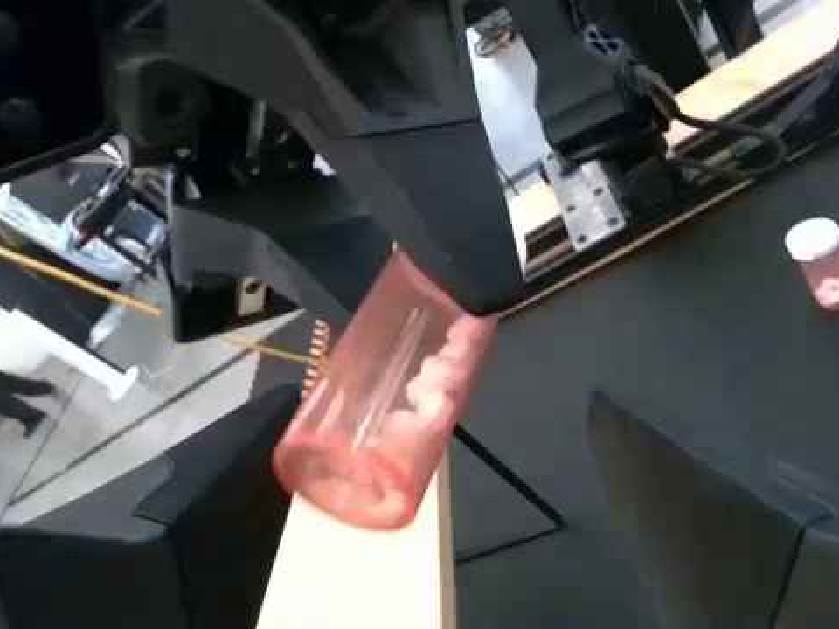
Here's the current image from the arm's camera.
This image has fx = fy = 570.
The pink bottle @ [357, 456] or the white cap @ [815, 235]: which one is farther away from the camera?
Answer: The white cap
